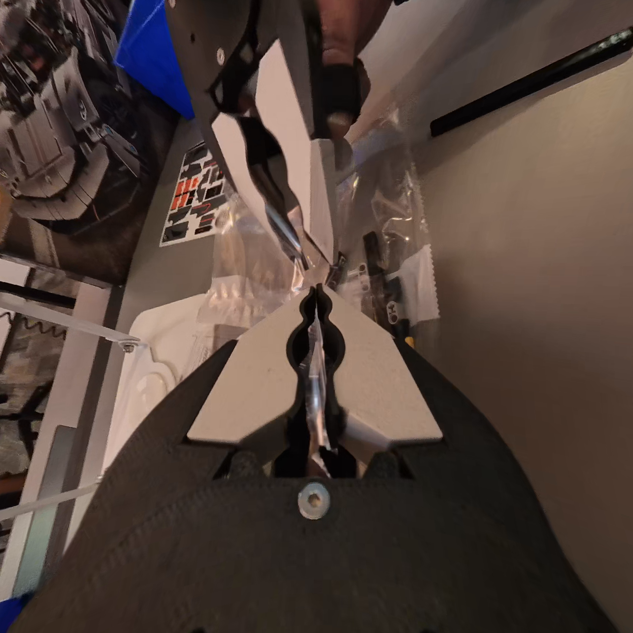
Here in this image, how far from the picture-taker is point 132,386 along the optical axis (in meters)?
0.308

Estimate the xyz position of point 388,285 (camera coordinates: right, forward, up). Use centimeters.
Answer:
(5.0, 18.3, 2.1)

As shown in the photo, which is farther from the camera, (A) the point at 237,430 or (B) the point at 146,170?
(B) the point at 146,170

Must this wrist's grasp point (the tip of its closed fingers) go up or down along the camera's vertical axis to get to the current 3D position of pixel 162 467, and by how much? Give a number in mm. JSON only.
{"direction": "down", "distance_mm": 48}

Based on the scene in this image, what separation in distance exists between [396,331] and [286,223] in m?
0.098

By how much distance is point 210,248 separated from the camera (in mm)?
308

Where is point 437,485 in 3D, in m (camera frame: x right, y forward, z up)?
(0.025, 0.055, -0.035)

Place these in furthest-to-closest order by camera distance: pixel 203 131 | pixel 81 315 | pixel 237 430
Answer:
pixel 81 315 > pixel 203 131 > pixel 237 430

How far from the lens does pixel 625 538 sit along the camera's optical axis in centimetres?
10.6

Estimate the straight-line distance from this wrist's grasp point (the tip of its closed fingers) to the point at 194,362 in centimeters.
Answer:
18.0

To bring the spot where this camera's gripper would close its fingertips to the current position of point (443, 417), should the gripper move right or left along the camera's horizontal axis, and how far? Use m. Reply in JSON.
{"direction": "right", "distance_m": 0.032}

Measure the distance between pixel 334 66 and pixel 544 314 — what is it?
16.5 centimetres

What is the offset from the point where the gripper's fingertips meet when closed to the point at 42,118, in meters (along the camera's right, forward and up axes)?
(-0.328, 0.166, 0.221)

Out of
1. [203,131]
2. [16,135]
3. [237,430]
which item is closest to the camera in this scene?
[237,430]

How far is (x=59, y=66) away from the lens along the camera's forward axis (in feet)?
1.067

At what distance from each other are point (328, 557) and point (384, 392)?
0.133ft

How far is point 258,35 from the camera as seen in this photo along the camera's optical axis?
0.119 meters

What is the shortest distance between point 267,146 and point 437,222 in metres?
0.119

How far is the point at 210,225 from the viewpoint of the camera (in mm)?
322

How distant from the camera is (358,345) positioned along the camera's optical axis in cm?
9.2

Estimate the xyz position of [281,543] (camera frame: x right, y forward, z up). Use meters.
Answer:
(-0.006, 0.044, -0.038)

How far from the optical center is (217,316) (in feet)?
0.880

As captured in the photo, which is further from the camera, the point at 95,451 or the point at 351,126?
the point at 95,451

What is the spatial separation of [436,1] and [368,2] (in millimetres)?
144

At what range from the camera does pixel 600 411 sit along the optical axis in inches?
4.68

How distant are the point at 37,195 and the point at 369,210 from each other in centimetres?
40.1

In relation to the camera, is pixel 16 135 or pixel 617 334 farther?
pixel 16 135
